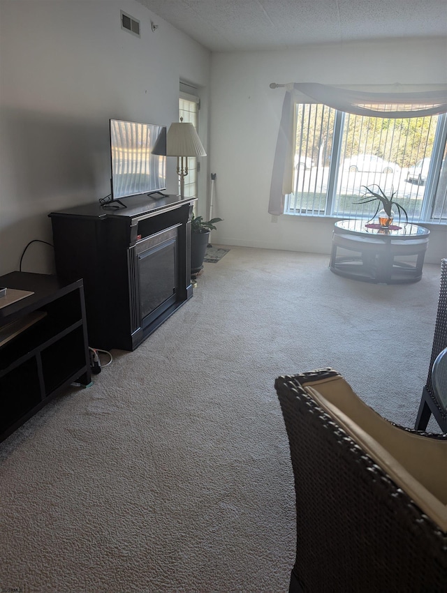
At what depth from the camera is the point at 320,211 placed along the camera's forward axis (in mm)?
5328

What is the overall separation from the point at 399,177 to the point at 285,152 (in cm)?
141

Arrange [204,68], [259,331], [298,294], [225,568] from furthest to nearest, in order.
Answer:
[204,68]
[298,294]
[259,331]
[225,568]

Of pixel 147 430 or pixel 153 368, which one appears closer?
pixel 147 430

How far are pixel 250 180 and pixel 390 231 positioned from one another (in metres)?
1.98

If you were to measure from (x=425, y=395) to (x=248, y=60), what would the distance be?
4569 millimetres

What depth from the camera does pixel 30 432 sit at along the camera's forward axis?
194 centimetres

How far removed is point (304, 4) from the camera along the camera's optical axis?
335 centimetres

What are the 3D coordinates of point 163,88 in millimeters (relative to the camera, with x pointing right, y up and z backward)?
(-566, 1975, -3904)

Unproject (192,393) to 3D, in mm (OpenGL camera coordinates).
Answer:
(-172, -535, -2279)

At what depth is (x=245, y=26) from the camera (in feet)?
13.1

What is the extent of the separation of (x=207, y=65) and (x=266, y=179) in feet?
5.02

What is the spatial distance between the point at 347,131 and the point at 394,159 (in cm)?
65

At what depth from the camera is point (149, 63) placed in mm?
3580

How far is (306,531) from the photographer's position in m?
1.09

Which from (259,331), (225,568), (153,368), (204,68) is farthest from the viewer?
(204,68)

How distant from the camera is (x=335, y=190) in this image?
17.1ft

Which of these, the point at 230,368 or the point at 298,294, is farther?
the point at 298,294

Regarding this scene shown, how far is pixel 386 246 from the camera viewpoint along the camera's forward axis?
4078 millimetres

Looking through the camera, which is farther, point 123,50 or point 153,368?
point 123,50

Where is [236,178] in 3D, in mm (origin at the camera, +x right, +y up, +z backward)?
(170, 1553, -5438)

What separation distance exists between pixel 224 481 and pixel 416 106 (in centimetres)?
463

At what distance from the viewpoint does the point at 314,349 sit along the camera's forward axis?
2809mm
